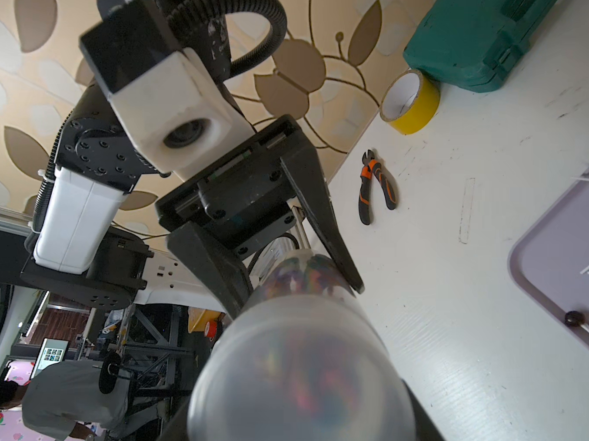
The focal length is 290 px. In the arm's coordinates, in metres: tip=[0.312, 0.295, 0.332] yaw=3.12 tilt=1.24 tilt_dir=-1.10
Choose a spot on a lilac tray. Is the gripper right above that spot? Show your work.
Lilac tray: at (548, 278)
Spot straight below the gripper: (587, 412)
Error right in the picture ~ 0.014 m (as if seen from straight overhead; perspective puts the point's pixel left of the landing spot)
Error up in the picture ~ 0.112 m
Picture right, in the arm's axes = (cos(yaw), sin(yaw)) = (cos(3.12), sin(3.12)) = (-1.000, 0.022)
Picture up, in the arm's axes = (-sin(yaw), cos(yaw)) = (-0.022, -1.000)
Move = error right * picture right + error up * picture up = 0.014 * (-1.000, 0.022) + 0.112 * (-0.022, -1.000) = (-0.016, -0.112) m
Target = tip + move = (0.312, 0.295) + (-0.016, -0.112) = (0.296, 0.183) m
Length of the move = sqrt((-0.016)**2 + (-0.112)**2) = 0.113 m
Lined up (within 0.02 m)? 0.113 >= 0.02, so no
